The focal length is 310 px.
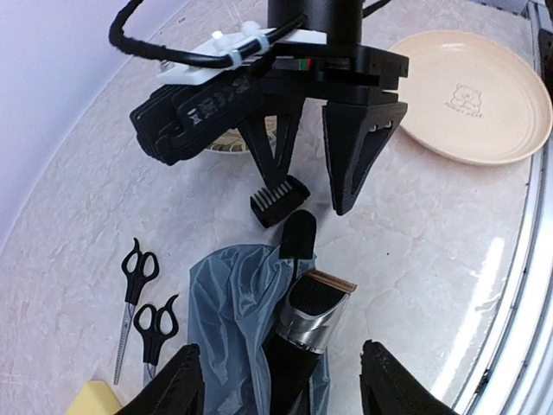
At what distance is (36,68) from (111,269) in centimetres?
44.1

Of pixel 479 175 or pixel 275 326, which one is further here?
pixel 479 175

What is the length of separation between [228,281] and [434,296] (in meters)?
0.163

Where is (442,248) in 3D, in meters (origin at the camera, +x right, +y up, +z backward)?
(0.138, -0.033, -0.227)

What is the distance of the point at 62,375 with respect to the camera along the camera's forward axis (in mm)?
279

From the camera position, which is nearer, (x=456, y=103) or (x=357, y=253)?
(x=357, y=253)

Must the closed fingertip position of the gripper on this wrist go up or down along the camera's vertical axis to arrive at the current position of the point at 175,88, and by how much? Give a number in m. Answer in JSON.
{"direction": "up", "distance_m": 0.099}

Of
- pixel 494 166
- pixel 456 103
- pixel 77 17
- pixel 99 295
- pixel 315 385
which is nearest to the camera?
pixel 315 385

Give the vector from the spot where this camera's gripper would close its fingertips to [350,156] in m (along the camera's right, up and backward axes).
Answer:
(0.037, 0.078, -0.061)

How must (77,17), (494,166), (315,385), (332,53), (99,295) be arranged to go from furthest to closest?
(77,17)
(99,295)
(494,166)
(315,385)
(332,53)

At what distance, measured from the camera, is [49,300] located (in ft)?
1.097

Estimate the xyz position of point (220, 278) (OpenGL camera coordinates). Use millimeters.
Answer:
(-44, -55, -231)

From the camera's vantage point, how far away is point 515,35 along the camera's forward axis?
29.5 centimetres

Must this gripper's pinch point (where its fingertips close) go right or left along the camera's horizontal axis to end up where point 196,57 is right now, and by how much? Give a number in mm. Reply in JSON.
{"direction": "left", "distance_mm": 32}

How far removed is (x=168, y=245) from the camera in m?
0.309

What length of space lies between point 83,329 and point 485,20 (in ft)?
2.285

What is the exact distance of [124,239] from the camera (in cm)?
33.2

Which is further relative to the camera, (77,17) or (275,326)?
(77,17)

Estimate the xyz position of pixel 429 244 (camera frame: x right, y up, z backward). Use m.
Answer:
(0.127, -0.030, -0.233)

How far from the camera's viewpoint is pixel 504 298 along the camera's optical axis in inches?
7.59

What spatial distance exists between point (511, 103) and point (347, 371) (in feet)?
1.042

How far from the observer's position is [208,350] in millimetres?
193

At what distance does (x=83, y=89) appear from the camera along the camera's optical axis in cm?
52.0

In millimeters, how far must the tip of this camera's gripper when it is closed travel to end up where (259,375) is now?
89

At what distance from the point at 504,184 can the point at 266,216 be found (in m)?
0.227

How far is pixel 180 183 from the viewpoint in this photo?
0.340 meters

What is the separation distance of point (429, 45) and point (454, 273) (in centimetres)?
27.3
